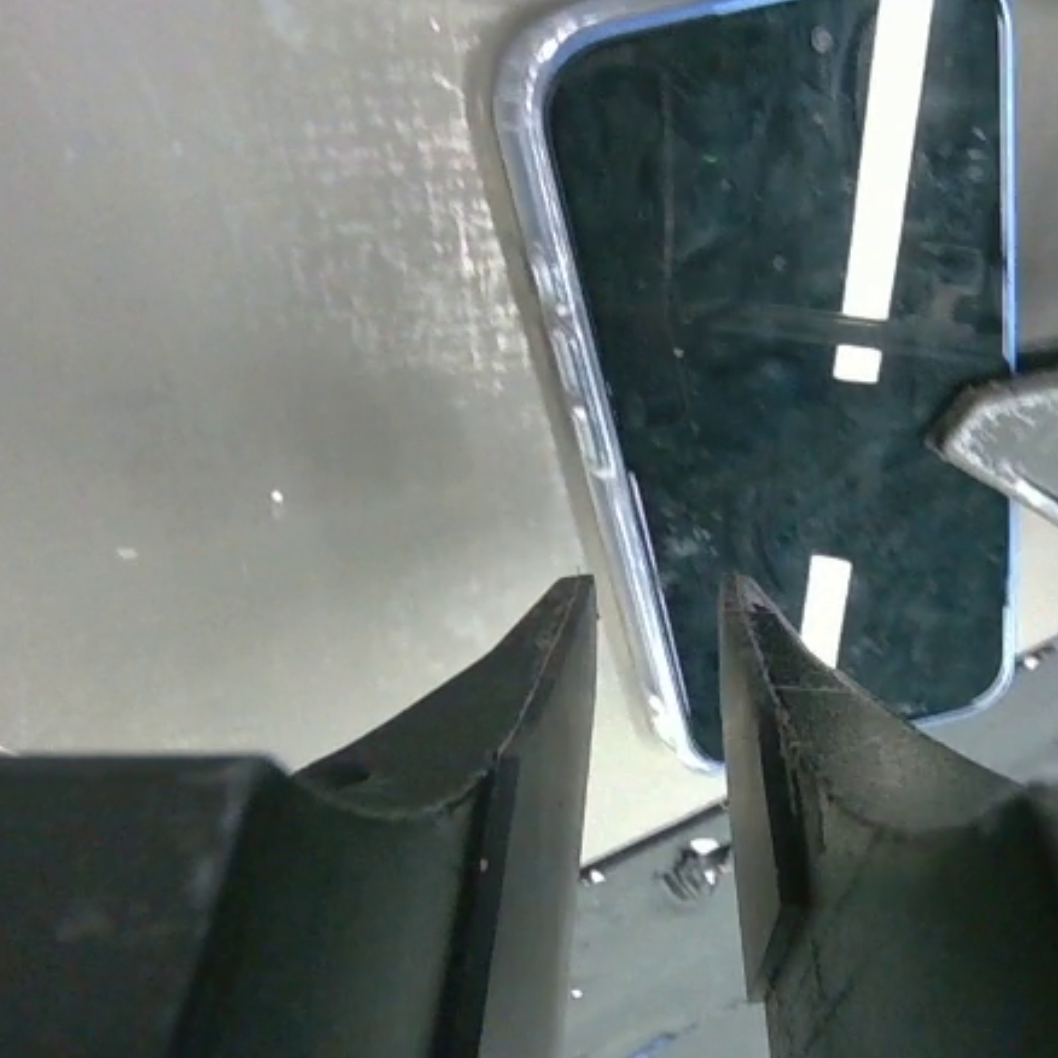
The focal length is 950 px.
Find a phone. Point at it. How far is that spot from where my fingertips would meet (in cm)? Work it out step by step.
Where the fingertips would meet: at (654, 601), depth ≈ 14.9 cm
Phone: at (762, 153), depth ≈ 14.4 cm
Forward = object depth − fingertip depth = 14.4 − 14.9 = -0.5 cm
Right of the fingertips ≈ 1.7 cm
Down from the fingertips ≈ -6.9 cm
Straight-line distance = √(forward² + right² + down²) = √((-0.5)² + 1.7² + (-6.9)²) = 7.1 cm
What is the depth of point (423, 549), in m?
0.157
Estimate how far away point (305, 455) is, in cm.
14.0
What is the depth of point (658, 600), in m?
0.176
